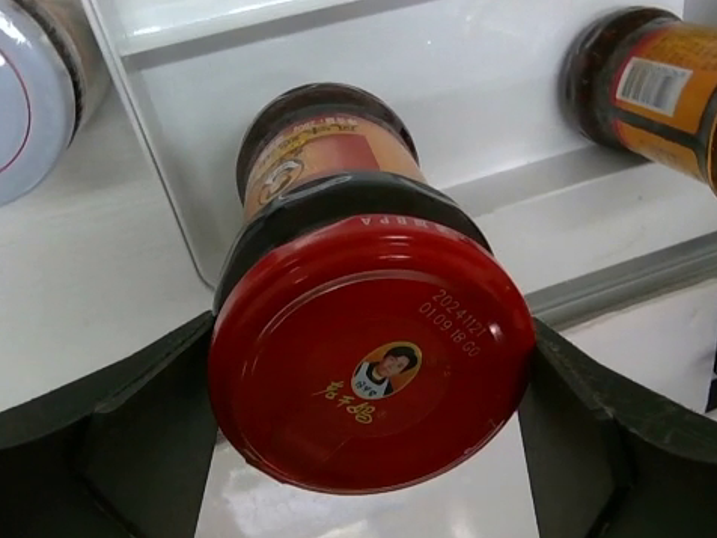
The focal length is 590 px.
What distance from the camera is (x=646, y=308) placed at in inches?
14.73

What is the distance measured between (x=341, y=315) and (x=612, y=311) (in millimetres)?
311

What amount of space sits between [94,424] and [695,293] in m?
0.392

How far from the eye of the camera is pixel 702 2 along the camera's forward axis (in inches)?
10.71

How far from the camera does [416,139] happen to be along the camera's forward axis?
0.926ft

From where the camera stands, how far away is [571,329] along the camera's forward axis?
368 millimetres

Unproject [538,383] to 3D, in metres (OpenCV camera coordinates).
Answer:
(0.037, 0.023, 0.120)

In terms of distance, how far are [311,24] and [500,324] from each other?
17.9 centimetres

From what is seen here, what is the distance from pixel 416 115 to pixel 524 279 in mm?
126

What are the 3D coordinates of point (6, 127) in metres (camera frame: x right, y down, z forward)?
(-0.091, -0.037, 0.157)

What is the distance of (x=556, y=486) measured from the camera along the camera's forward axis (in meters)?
0.107

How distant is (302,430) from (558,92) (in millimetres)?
233

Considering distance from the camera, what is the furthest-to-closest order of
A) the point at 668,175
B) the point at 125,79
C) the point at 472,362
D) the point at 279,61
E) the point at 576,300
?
the point at 576,300 → the point at 668,175 → the point at 279,61 → the point at 125,79 → the point at 472,362

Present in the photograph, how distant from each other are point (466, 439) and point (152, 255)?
0.655ft

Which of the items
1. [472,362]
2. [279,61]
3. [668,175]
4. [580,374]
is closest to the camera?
[580,374]

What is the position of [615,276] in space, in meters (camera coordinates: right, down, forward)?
(0.161, 0.005, 0.362)

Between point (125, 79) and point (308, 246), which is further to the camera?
point (125, 79)

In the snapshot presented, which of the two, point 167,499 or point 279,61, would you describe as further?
point 279,61

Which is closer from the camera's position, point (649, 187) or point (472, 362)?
point (472, 362)

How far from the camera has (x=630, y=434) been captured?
7.4 cm

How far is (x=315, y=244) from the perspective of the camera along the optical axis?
0.109 m

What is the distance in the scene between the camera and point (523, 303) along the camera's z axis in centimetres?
12.1

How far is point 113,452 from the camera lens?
91 millimetres
